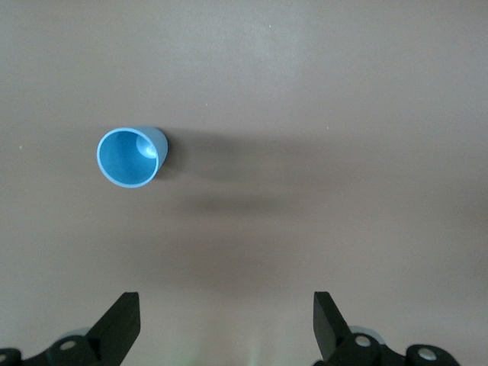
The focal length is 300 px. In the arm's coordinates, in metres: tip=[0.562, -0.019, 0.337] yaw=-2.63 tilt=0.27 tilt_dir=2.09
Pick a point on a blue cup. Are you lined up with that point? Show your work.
Blue cup: at (131, 152)
Where the gripper would land: (238, 151)
Offset right in the image: about -0.169 m
Offset up in the image: about 0.007 m
Image right, in the arm's axes = (cos(yaw), sin(yaw)) = (cos(-2.63), sin(-2.63)) = (-0.872, -0.490)
Image up, in the arm's axes = (-sin(yaw), cos(yaw)) = (0.490, -0.872)
Move = offset right * image right + offset up * image up = -0.169 * (-0.872, -0.490) + 0.007 * (0.490, -0.872) = (0.151, 0.077) m
New position = tip + move = (0.562, -0.019) + (0.151, 0.077) = (0.713, 0.058) m
Distance to move = sqrt(0.151^2 + 0.077^2) = 0.169 m
Lined up (within 0.02 m)? 0.169 >= 0.02, so no
